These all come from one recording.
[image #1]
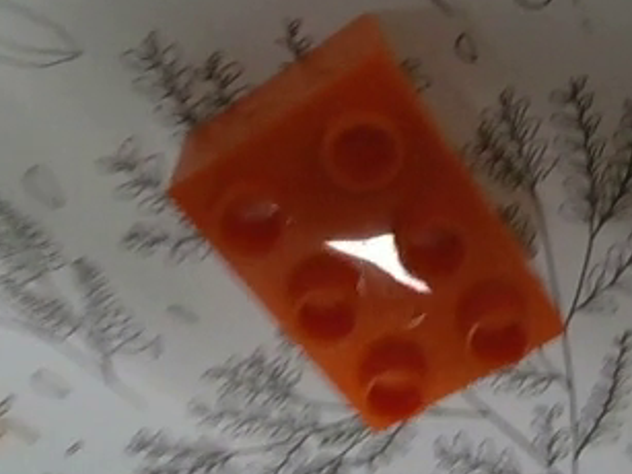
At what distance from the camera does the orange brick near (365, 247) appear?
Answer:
10.1 centimetres.
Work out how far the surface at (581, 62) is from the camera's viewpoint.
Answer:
Depth: 11.0 centimetres.
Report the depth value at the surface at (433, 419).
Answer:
The surface at (433, 419) sits about 14.1 centimetres away.
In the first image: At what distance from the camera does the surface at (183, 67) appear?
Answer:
The camera is 11.0 centimetres from the surface at (183, 67).
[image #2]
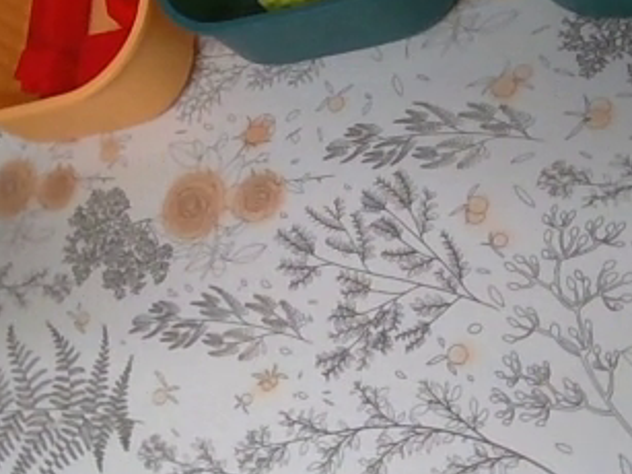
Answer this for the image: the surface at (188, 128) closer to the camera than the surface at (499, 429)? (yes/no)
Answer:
No.
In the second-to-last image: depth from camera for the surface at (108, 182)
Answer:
It's about 11.8 centimetres away.
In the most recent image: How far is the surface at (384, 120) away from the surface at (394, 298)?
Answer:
Somewhere around 9.3 centimetres.
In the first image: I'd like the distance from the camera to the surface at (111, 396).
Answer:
I'd estimate 13.8 centimetres.
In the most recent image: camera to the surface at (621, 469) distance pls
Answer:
The camera is 31.8 centimetres from the surface at (621, 469).
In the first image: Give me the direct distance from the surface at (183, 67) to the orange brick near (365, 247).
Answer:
Around 3.6 centimetres, point to point.
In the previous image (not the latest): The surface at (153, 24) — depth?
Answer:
Roughly 10.7 centimetres.
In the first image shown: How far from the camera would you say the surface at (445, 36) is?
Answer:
Around 10.8 centimetres.
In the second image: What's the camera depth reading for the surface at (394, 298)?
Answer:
Looks like 38.0 centimetres.
